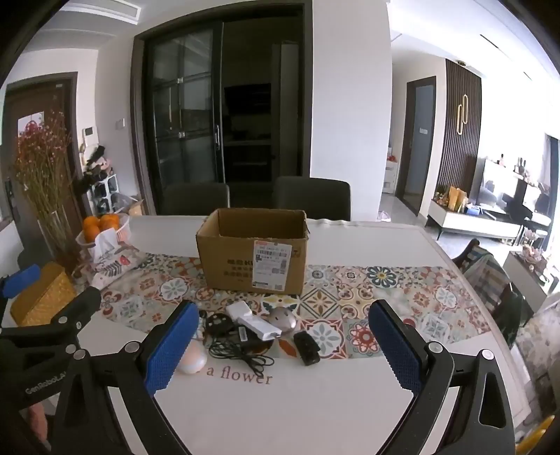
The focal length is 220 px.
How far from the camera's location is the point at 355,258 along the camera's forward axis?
2.046 feet

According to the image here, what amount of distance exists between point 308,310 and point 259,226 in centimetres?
25.1

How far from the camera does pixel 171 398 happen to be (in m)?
0.260

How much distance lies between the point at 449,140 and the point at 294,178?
2.382m

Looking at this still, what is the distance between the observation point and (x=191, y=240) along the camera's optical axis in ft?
2.323

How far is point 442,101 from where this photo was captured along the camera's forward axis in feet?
5.552

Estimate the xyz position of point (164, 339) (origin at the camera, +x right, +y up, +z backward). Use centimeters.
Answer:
(-5.0, -4.1, -7.4)

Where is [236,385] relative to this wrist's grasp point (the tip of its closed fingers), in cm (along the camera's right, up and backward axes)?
(-7.9, -20.8, -17.2)

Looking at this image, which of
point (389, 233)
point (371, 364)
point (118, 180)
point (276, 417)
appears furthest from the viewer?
point (118, 180)

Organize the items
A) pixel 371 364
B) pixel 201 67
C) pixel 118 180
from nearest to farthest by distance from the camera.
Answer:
pixel 371 364
pixel 201 67
pixel 118 180

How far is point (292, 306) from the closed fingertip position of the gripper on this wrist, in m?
0.356

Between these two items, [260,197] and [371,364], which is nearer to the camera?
[371,364]

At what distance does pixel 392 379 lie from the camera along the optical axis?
0.974 ft

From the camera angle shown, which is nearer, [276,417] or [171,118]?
[276,417]

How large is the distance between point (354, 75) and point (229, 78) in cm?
174.9

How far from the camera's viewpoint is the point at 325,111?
1.310 m

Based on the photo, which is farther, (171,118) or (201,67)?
(171,118)

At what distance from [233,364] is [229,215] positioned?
368 mm

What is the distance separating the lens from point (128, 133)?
4.627 ft

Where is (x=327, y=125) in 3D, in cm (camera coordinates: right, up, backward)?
(32.0, 82.6, -136.7)

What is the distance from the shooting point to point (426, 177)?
7.871 ft

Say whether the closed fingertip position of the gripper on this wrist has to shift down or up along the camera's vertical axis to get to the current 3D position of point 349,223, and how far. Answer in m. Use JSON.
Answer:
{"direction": "up", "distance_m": 0.107}

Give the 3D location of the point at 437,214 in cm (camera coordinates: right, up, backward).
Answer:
(189.9, 32.6, -214.8)

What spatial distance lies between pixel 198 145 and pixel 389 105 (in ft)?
5.124

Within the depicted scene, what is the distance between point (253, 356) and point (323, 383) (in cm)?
13.1

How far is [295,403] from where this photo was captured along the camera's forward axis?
27.7 centimetres

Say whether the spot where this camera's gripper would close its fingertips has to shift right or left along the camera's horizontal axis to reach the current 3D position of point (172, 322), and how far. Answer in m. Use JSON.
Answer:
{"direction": "left", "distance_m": 0.052}
